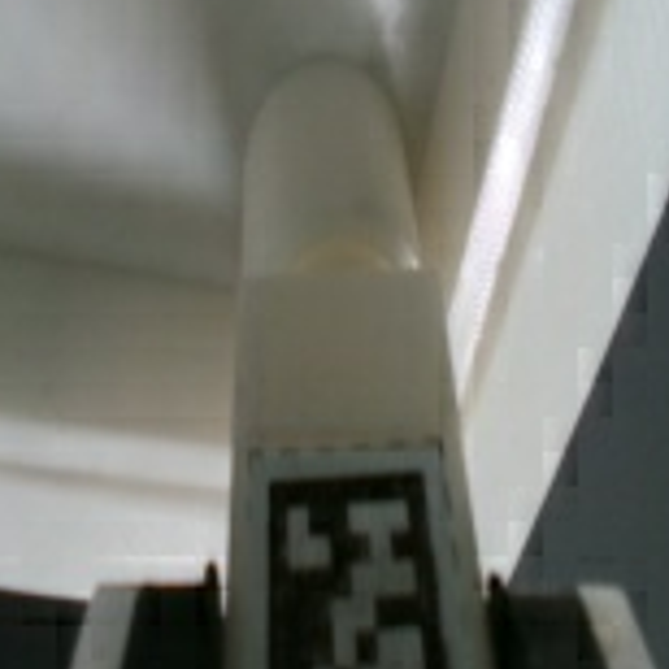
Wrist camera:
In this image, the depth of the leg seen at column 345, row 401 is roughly 0.082 m.
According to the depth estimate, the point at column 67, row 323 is 0.134 m from the camera.
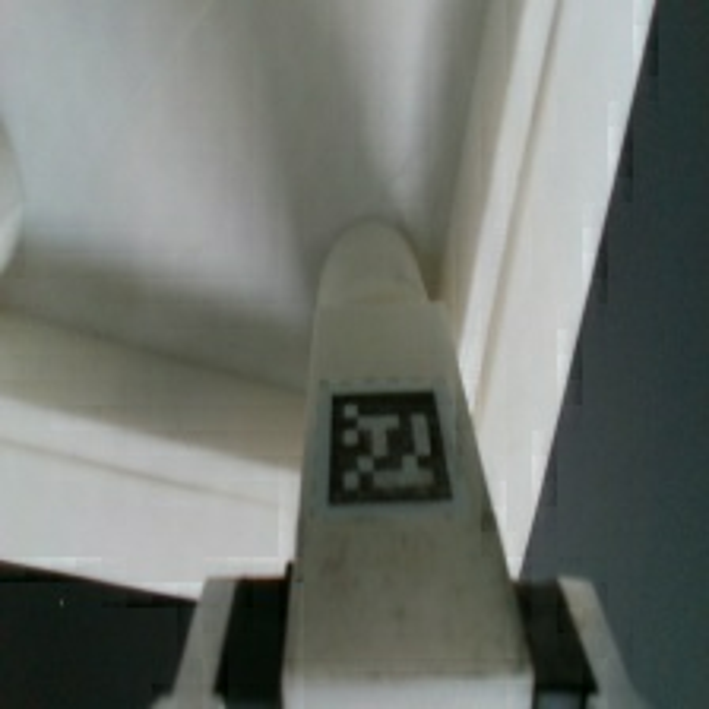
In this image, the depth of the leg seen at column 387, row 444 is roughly 0.080 m.
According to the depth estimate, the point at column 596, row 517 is 0.180 m from the camera.
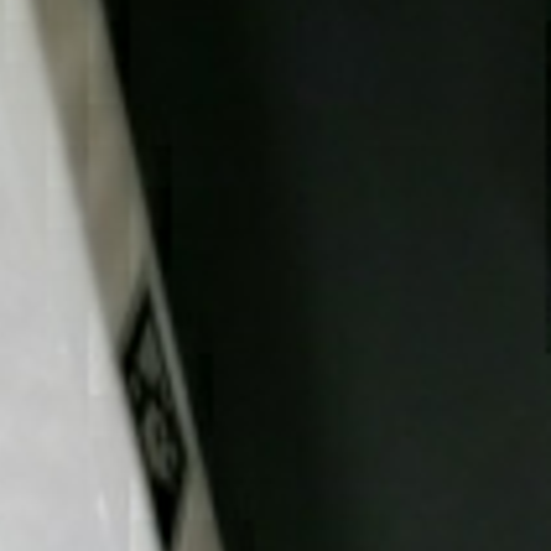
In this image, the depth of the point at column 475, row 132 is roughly 0.139 m.
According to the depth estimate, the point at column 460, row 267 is 0.144 m from the camera.
